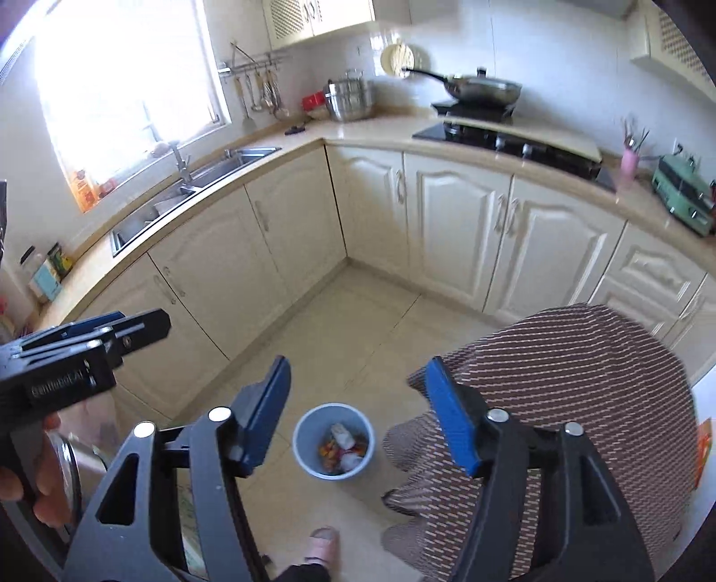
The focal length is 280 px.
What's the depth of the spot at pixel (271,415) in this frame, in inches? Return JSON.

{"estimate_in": 3.4}

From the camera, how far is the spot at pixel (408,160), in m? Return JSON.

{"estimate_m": 0.909}

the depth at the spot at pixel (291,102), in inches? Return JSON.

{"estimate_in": 54.0}

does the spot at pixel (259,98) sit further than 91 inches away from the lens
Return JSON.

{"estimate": false}

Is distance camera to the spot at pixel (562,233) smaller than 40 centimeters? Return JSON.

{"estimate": false}

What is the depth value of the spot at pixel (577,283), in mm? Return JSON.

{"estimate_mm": 737}

